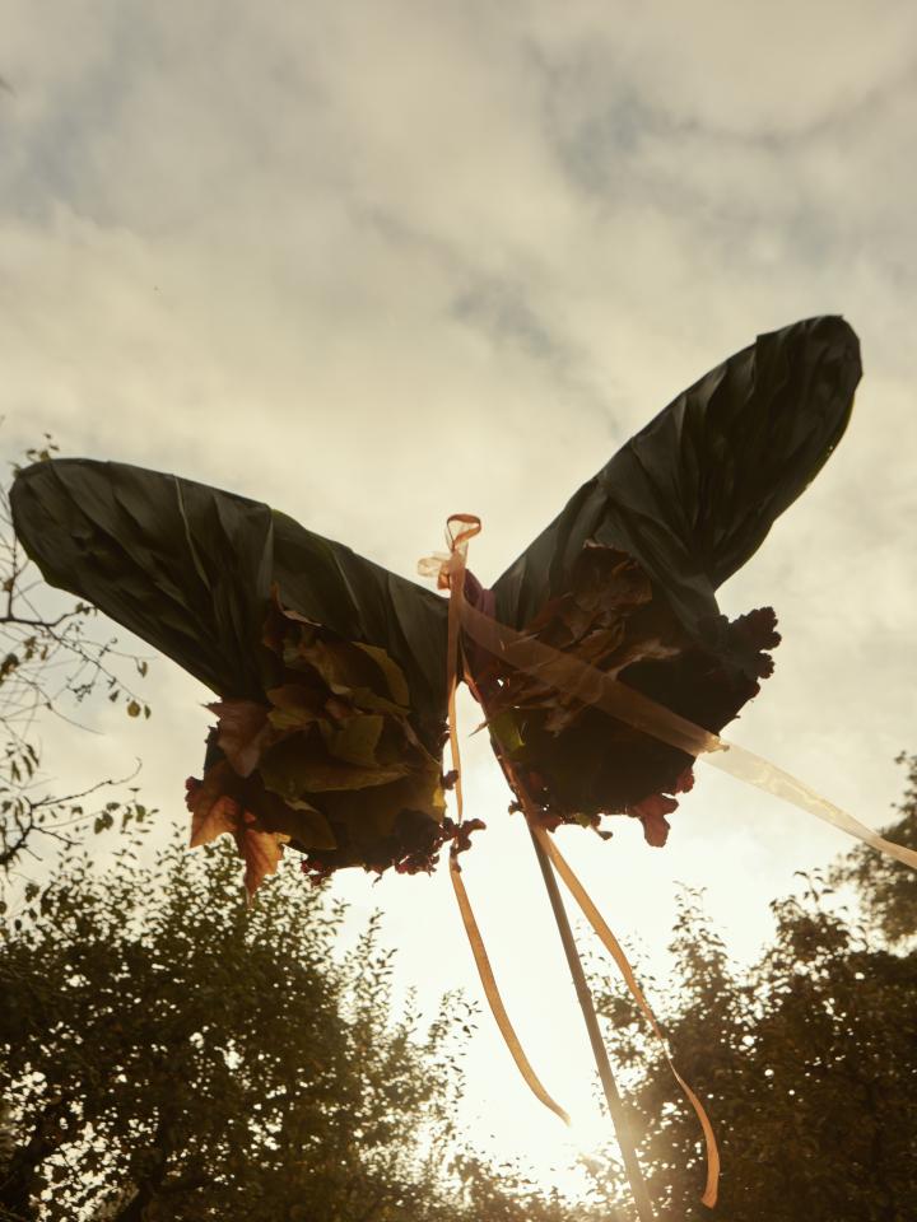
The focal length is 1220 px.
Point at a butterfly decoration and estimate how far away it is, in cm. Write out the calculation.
Position in the image: (400, 647)
Edge pixels: (190, 672), (839, 437)
Size in pixels = √((839 − 190)² + (672 − 437)²) = 690 px
True size ≈ 45.1 cm
Distance from the camera = focal length × true size ÷ size in pixels = 1220 × 45.1 ÷ 690 = 79.7 cm
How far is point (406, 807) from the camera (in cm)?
77.0
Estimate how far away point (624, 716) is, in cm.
76.3
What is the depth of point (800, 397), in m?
0.814
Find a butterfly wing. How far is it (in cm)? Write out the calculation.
Position in the image: (668, 569)
Edge pixels: (545, 806), (805, 321)
Size in pixels = √((805 − 545)² + (806 − 321)²) = 550 px
True size ≈ 36.0 cm
Distance from the camera = focal length × true size ÷ size in pixels = 1220 × 36.0 ÷ 550 = 79.9 cm
